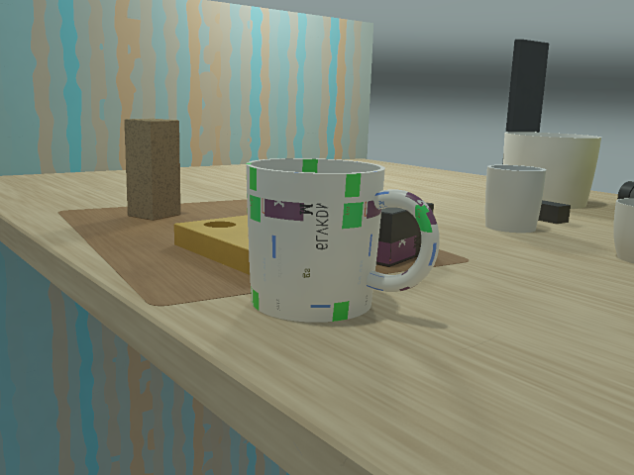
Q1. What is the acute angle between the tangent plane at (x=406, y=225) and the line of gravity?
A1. 0°

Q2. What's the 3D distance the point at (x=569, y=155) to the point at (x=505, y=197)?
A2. 18.9 cm

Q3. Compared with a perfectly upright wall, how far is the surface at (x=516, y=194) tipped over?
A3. 2°

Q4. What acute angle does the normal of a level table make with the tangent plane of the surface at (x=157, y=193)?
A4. 0°

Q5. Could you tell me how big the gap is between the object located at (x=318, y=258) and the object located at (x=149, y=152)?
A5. 24.2 cm

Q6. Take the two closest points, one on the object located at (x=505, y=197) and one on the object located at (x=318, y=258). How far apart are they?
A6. 25.9 cm

